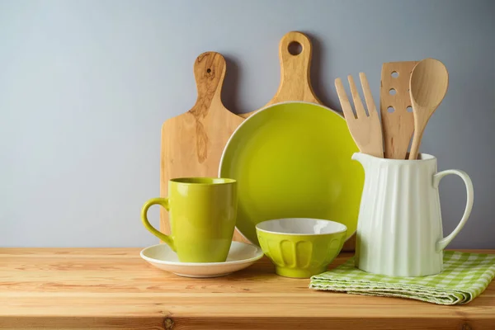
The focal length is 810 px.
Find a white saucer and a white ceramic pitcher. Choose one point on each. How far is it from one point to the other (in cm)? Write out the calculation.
White saucer: at (202, 268), depth ≈ 103.0 cm
White ceramic pitcher: at (403, 217), depth ≈ 102.3 cm
Offset across the image ≈ 26.2 cm
Depth offset = 103.0 − 102.3 = 0.7 cm
Total distance = √(offset across the image² + depth offset²) = √(26.2² + 0.7²) = 26.2 cm
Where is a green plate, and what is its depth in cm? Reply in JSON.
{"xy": [293, 167], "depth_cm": 118.4}
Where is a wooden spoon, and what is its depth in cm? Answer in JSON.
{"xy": [426, 96], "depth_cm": 104.1}
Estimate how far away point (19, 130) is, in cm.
122.5
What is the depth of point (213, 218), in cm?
104.6
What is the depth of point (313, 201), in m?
1.182
